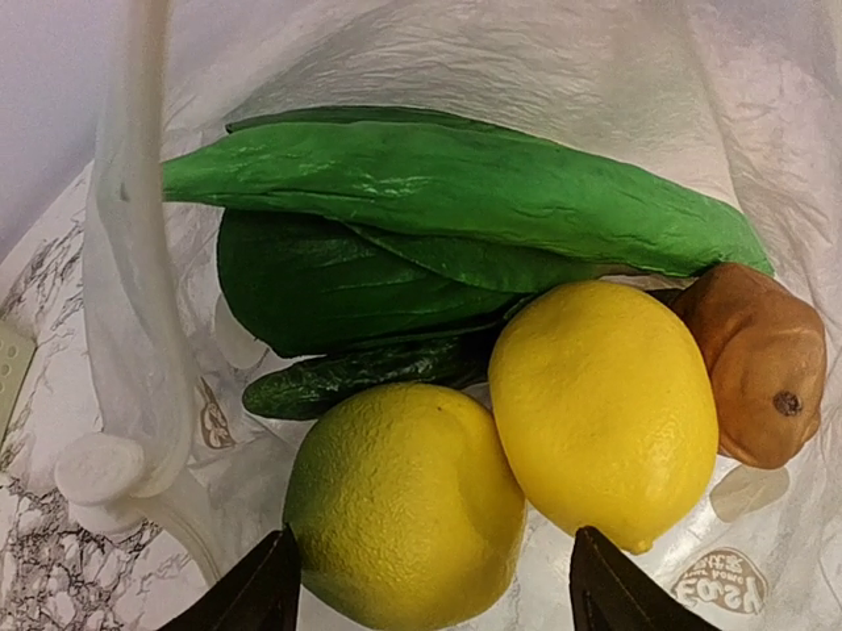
1. Robot self-check: advance 10 mm in gripper direction; still short of the yellow lemon at 603,397?
[a] Yes
[b] No
[a] Yes
2. is the yellow lemon at 603,397 more right than the gripper fingers
[a] Yes
[b] No
[a] Yes
3. Where does the yellow lemon at 603,397 lie vertically with respect to the gripper's line of approach, according to the wrist camera?
[a] down by 29 mm
[b] up by 29 mm
[b] up by 29 mm
